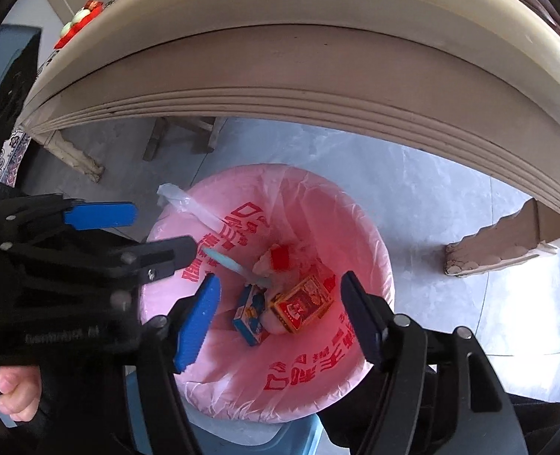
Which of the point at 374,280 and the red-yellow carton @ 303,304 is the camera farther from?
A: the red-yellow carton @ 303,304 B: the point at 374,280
A
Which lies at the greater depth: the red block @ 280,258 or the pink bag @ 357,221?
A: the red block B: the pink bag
A
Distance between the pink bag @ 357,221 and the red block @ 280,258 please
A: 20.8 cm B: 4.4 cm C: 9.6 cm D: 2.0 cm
A
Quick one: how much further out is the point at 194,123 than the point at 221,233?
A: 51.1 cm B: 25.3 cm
B
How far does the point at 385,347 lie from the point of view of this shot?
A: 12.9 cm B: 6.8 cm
B
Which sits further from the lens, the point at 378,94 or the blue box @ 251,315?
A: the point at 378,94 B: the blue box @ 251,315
B
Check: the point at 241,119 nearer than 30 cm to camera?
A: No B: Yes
A
